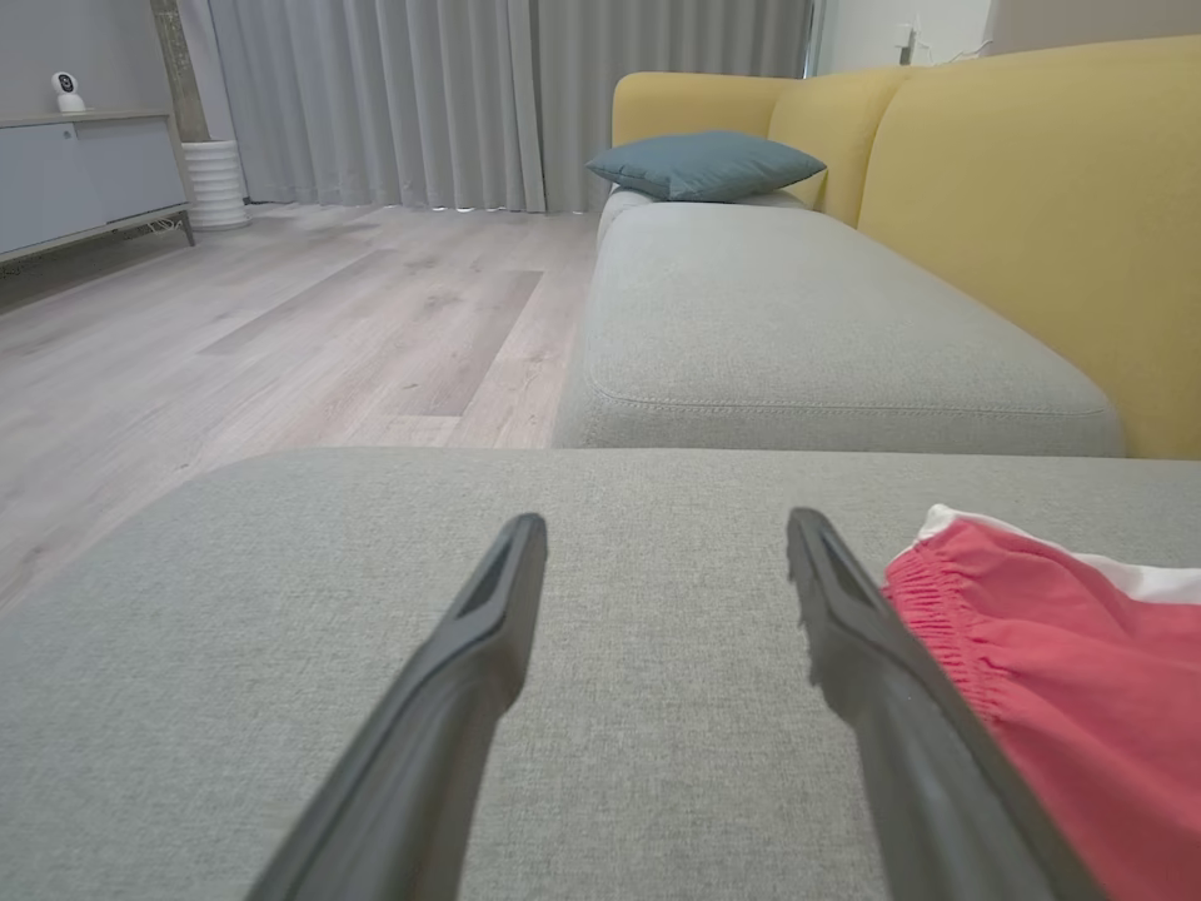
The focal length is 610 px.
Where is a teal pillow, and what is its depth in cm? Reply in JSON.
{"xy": [716, 167], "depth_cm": 150.3}
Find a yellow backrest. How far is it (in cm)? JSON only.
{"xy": [1182, 195], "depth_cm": 57.2}
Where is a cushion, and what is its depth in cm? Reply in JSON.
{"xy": [777, 339], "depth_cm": 61.6}
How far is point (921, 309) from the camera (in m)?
0.713
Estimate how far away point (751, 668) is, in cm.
23.1
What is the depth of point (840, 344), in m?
0.615
